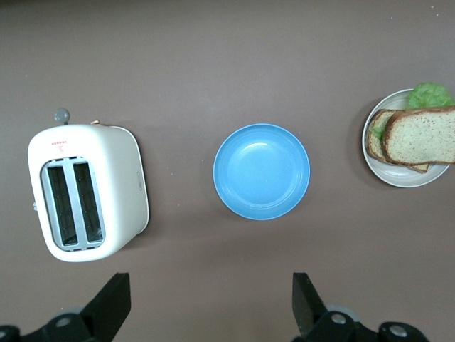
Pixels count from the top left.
Operator: width of the round blue plate near (262, 171)? Use millimetres.
Robot: About 198 millimeters.
Operator: The beige plate near (398, 175) and the round blue plate near (262, 171): distance? Use millimetres.
Robot: The distance is about 287 millimeters.
Operator: Estimate depth: the beige plate near (398, 175). Use millimetres.
Robot: Estimated at 577 millimeters.
Operator: Estimate the camera's range to the round blue plate near (262, 171). Use millimetres.
Robot: That's 577 millimeters.
